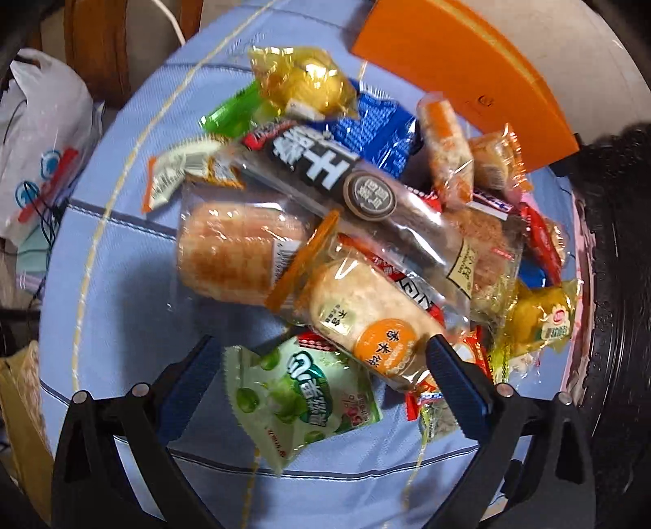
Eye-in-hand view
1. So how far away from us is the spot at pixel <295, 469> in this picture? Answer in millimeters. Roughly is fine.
Maybe 145 mm.
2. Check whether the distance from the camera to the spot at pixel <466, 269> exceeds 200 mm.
no
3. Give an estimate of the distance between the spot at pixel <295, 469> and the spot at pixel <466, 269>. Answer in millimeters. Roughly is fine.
My estimate is 182 mm.
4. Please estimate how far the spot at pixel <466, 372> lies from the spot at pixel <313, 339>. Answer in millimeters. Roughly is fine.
My estimate is 84 mm.
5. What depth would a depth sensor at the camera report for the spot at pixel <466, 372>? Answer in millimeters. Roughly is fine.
Roughly 75 mm from the viewpoint.
